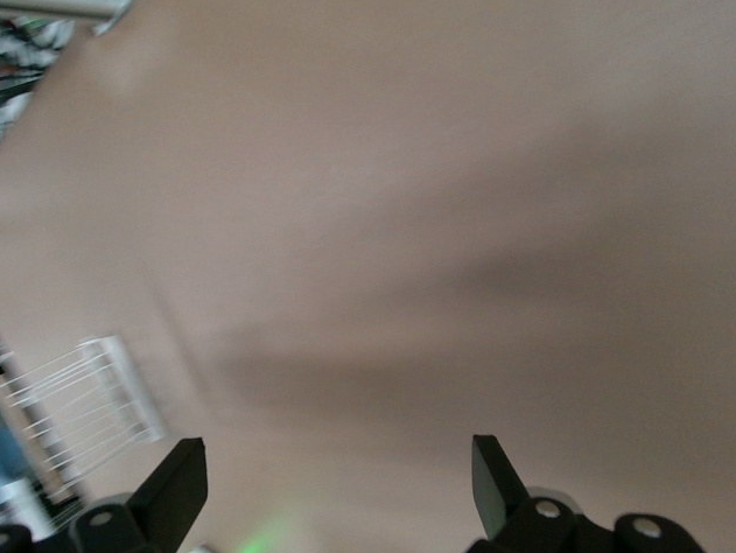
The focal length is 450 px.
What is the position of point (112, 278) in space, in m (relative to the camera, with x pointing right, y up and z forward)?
(-0.445, -0.003, 0.783)

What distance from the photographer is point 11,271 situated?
42.63 inches

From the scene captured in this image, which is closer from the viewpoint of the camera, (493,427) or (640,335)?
(640,335)

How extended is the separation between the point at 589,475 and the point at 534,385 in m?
0.09

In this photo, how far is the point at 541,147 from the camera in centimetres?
32.4

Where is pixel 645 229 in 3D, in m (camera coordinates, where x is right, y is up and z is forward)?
(0.189, 0.032, 0.305)

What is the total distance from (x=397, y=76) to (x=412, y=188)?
0.09m

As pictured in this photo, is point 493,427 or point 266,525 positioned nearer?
point 493,427

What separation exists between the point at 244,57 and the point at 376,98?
0.524 feet

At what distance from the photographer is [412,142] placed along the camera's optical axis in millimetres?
379

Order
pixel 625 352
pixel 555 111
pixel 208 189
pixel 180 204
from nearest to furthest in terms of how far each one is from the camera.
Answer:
pixel 555 111 → pixel 625 352 → pixel 208 189 → pixel 180 204

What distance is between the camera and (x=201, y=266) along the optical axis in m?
0.62

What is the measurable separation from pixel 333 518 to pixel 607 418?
1.472 ft

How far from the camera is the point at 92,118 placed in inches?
25.15

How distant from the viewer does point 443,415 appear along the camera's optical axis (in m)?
0.47

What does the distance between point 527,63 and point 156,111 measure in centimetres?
44.6

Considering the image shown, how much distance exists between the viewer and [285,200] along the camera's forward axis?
0.48m

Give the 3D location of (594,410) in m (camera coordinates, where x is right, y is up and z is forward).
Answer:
(0.187, -0.111, 0.370)

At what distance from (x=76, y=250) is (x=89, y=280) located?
60 mm

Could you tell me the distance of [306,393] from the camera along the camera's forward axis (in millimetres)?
586

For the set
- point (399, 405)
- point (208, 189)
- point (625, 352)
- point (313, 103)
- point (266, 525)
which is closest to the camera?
point (625, 352)

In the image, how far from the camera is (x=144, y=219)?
65.7 cm

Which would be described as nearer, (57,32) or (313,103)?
(313,103)
